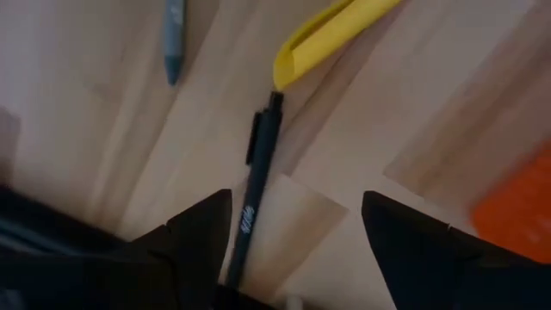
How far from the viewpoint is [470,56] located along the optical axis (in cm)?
12.2

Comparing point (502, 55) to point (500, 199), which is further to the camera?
point (500, 199)

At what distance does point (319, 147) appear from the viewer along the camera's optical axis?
0.481 feet

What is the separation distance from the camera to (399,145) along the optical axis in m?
0.143

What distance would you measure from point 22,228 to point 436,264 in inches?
8.59

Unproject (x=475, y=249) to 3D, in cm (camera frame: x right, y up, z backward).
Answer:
(4.5, -2.1, -6.2)

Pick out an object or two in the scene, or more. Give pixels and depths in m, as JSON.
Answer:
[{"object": "yellow marker", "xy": [331, 34], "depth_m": 0.114}, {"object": "black pen", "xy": [256, 191], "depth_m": 0.155}]

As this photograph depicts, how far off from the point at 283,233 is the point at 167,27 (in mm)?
128

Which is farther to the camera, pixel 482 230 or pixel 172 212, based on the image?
pixel 172 212

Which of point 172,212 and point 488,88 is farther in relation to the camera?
point 172,212

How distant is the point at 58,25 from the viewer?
12.7 cm

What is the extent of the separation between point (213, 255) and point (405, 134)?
4.32 inches

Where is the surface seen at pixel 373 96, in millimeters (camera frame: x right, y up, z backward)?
(46, 29, -133)

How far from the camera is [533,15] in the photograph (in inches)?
4.48

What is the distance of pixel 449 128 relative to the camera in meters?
0.137

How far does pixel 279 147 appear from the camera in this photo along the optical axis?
0.486 ft

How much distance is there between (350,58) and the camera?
0.413 feet

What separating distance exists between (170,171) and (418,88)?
13.7 cm
